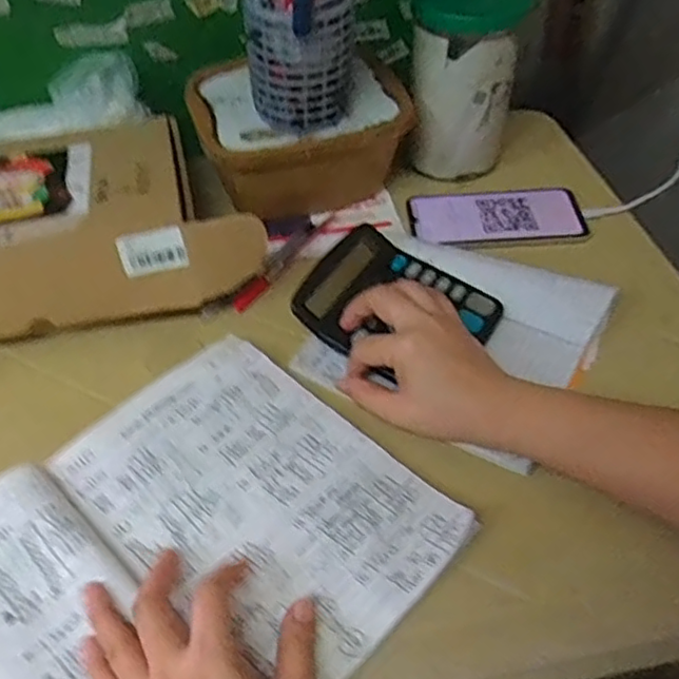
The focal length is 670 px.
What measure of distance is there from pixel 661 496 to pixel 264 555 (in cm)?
25.5

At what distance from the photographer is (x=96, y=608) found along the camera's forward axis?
1.244 feet

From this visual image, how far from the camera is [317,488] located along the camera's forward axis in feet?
1.486

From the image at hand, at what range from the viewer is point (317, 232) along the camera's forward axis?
64.4cm

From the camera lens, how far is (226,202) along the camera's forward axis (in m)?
0.678

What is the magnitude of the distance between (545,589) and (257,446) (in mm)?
212

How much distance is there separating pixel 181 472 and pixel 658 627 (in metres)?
0.316

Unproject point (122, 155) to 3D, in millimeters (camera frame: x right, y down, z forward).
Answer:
(-191, -160, 590)

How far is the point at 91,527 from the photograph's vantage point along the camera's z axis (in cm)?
43.3

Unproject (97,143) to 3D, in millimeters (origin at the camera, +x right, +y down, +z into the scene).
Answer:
(-221, -176, 611)

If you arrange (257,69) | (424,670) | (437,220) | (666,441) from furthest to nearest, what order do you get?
(437,220)
(257,69)
(666,441)
(424,670)

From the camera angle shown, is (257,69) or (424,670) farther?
(257,69)

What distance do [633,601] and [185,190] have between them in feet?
1.521

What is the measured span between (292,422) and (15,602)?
21.6 cm

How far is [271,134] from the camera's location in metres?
0.609

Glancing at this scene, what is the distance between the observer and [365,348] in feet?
1.611

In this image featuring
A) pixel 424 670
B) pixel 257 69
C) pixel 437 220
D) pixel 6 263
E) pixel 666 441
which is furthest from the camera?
pixel 437 220

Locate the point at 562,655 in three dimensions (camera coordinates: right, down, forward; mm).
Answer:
(132, 189, 395)

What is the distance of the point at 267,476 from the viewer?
461mm

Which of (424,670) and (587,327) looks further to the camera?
(587,327)

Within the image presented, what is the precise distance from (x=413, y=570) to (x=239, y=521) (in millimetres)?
119

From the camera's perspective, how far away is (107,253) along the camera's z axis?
1.699 feet

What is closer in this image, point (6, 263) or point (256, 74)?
point (6, 263)
